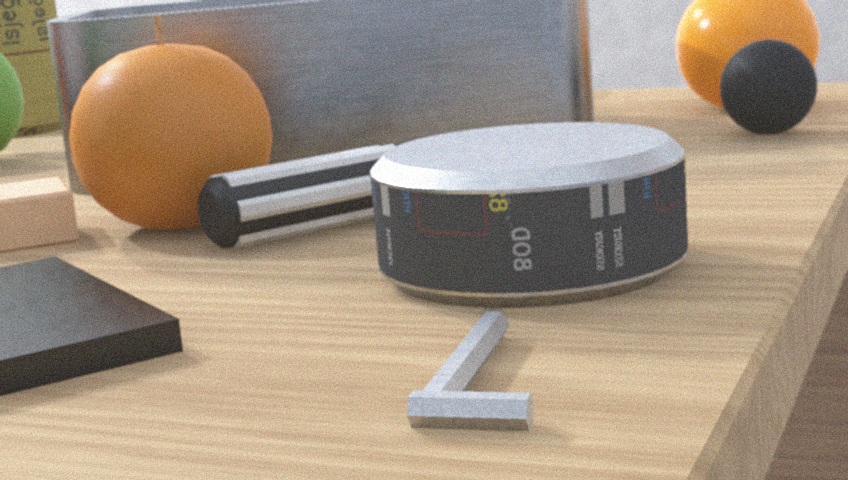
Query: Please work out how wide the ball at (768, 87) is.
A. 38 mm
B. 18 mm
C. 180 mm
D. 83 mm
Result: A. 38 mm
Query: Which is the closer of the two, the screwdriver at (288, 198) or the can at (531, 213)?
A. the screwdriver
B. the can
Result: B. the can
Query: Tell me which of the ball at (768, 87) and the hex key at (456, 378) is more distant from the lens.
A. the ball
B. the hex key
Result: A. the ball
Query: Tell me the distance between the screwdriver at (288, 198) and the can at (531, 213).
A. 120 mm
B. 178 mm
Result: A. 120 mm
